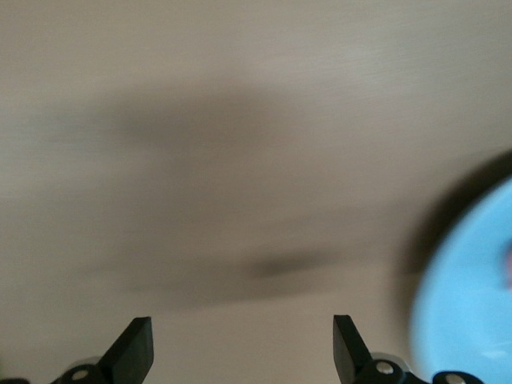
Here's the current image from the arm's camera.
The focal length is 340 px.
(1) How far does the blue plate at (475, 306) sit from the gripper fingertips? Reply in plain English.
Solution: roughly 6 in
